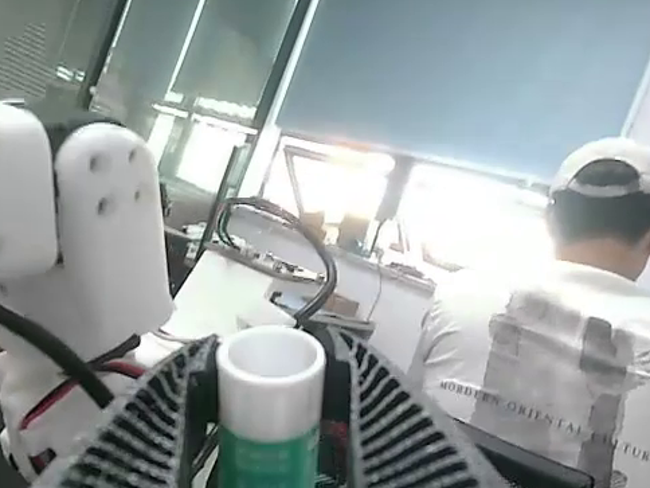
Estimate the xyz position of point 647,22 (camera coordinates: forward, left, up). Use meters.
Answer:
(1.805, -0.934, 0.640)

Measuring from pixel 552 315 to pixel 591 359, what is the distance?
0.237 feet

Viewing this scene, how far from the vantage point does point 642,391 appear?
724 mm

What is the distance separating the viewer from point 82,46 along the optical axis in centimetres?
269.1

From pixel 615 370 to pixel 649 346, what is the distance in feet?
0.158

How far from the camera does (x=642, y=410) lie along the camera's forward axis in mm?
721

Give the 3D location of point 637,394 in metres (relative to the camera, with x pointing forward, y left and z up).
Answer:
(0.725, -0.369, -0.178)

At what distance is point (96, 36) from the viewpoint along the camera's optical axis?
2.713 m

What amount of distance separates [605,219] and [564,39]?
51.54 inches

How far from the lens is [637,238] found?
853mm

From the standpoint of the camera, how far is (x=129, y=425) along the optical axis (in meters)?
0.098

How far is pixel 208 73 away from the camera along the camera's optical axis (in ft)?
9.646

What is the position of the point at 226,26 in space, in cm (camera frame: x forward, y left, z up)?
(291.9, 46.6, 102.6)

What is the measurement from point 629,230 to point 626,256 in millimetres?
36

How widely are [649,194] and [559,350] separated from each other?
0.831 ft

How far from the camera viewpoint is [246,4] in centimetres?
288.7

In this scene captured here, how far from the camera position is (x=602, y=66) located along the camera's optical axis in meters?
1.863
